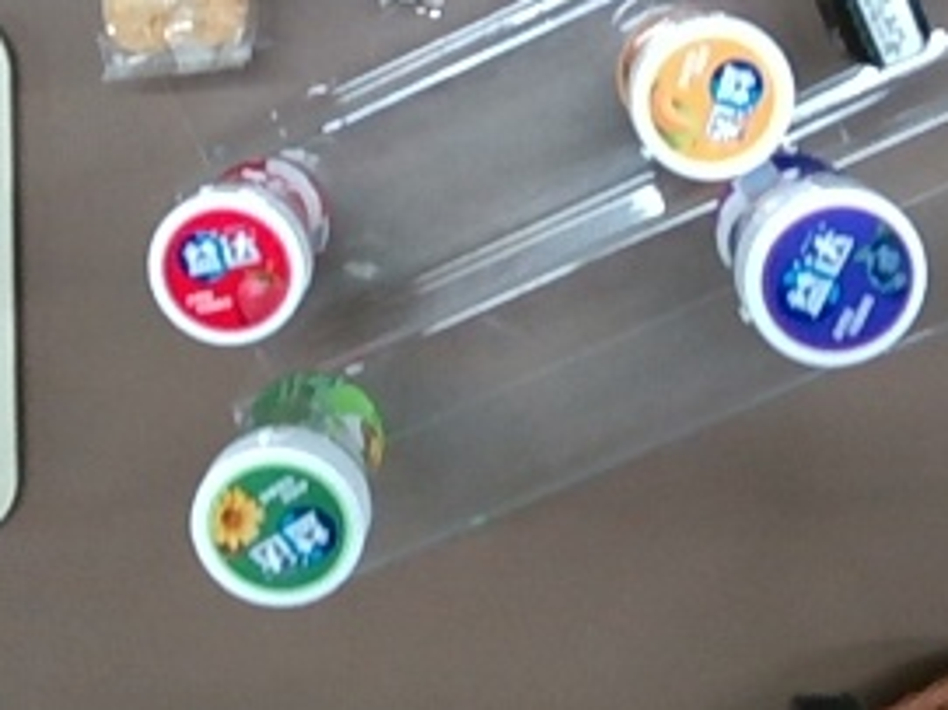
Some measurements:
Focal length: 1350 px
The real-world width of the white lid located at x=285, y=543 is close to fifty-six millimetres.
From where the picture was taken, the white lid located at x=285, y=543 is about four hundred twenty-two millimetres away.
